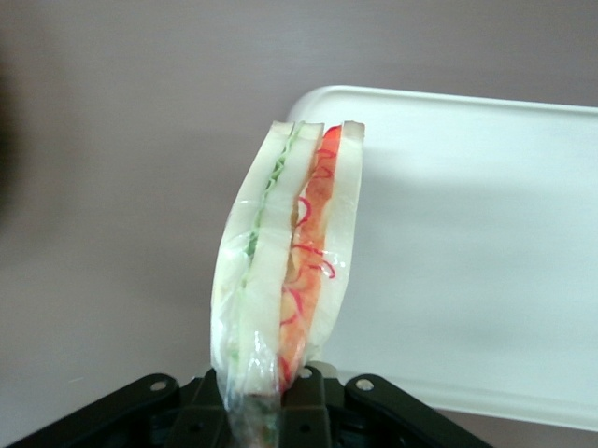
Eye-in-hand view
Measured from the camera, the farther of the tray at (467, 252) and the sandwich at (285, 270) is the tray.
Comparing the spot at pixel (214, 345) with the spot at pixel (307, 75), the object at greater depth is the spot at pixel (307, 75).
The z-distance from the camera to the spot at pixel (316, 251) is 0.132 meters.
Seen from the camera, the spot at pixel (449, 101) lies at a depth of 0.260 meters.
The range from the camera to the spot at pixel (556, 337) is 0.305 meters.
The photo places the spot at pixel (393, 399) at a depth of 0.101 meters.
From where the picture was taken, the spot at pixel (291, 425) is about 0.086 meters away.
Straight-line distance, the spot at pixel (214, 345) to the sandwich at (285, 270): 0.033 meters.
